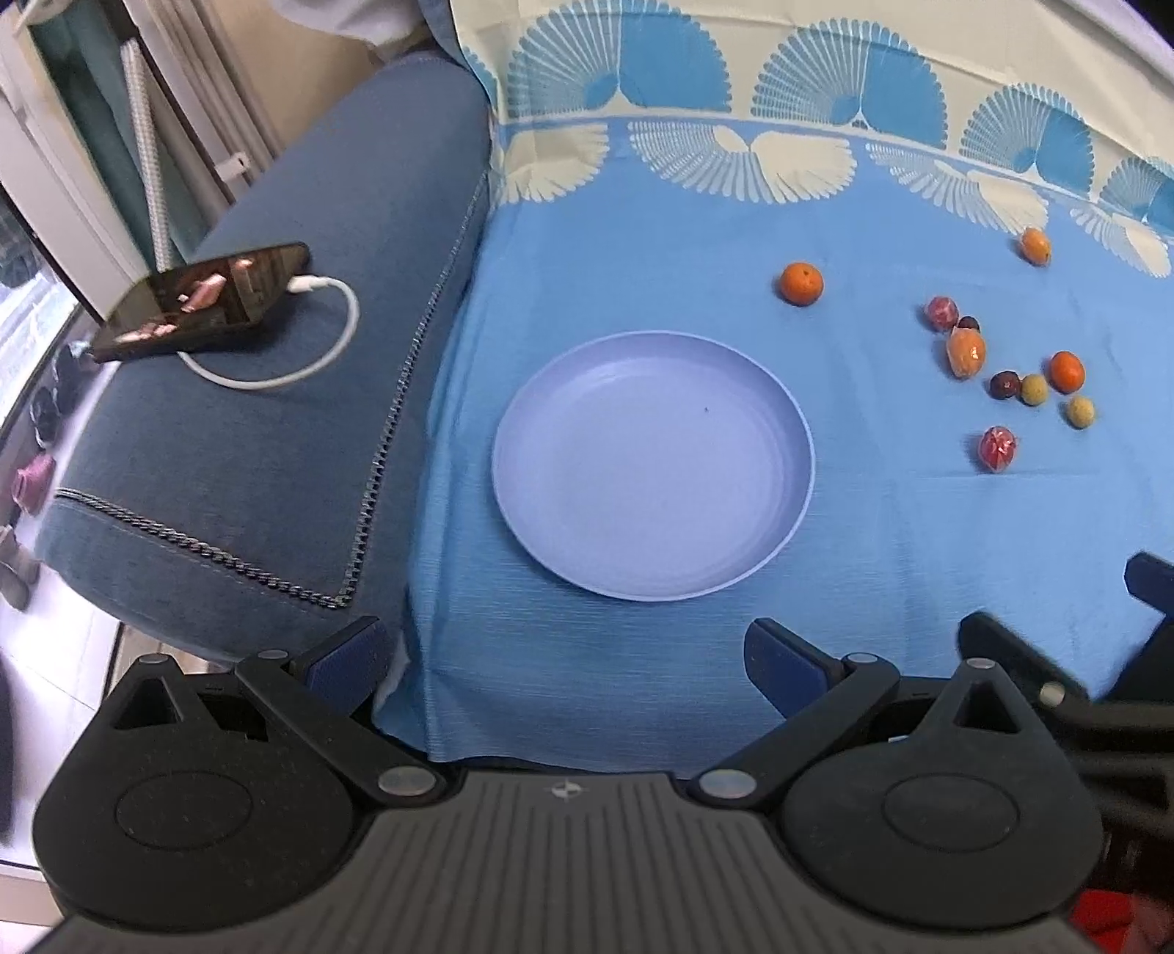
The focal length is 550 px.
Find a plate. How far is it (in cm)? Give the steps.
Position in the image: (654, 461)
Edges: (491, 466), (814, 466)
Size in pixels = 814 − 491 = 323 px
Actual size ≈ 20.4 cm
Depth = focal length × actual size / size in pixels = 550 × 20.4 / 323 = 34.7 cm
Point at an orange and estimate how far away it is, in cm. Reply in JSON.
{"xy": [800, 282], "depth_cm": 41.0}
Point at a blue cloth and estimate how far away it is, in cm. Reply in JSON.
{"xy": [536, 667], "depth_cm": 30.0}
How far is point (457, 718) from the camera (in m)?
0.290
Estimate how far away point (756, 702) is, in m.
0.274
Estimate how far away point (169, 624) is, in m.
0.200
